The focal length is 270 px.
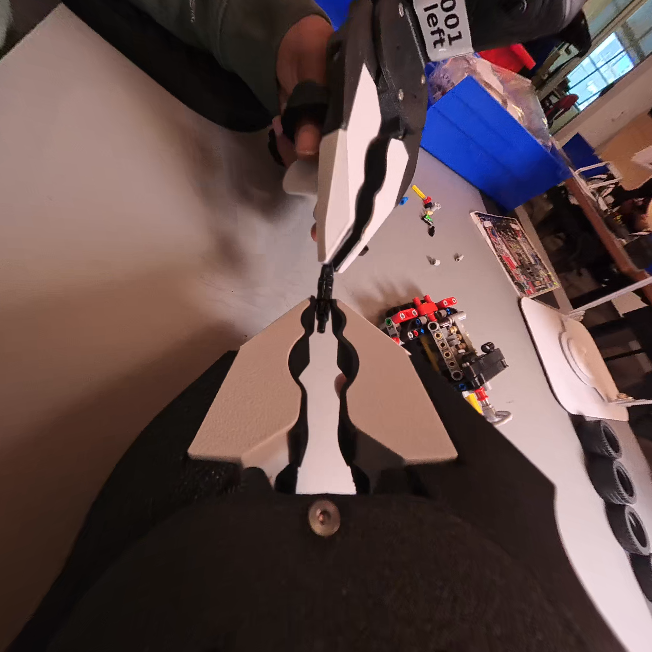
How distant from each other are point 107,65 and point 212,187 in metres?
0.115

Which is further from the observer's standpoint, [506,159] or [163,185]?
[506,159]

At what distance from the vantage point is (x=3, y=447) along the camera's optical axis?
103 mm

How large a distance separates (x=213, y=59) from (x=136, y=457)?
0.311m

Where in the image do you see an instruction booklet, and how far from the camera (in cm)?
(515,254), 47.3 cm

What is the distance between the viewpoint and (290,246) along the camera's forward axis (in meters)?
0.218

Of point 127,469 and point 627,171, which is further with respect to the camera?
point 627,171

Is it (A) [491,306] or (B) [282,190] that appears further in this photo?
(A) [491,306]

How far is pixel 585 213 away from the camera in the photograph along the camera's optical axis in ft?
5.081

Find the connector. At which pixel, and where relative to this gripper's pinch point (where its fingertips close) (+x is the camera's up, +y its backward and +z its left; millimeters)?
[325, 286], offset (6, 8, 0)

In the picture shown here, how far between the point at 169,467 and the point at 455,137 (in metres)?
0.549

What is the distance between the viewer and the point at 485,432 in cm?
6.9

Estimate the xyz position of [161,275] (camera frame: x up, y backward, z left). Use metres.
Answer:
(0.029, -0.159, 0.095)

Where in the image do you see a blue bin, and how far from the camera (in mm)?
[487,141], 431 mm

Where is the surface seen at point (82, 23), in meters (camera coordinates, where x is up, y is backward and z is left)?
(0.225, -0.203, 0.181)

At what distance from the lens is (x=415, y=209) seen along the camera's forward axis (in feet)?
1.158

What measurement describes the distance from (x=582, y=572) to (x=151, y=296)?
400mm

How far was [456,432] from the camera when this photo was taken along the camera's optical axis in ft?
0.226

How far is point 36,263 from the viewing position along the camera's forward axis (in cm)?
13.1

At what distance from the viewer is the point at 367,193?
0.544ft

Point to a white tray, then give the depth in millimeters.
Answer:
[571,360], 390 millimeters
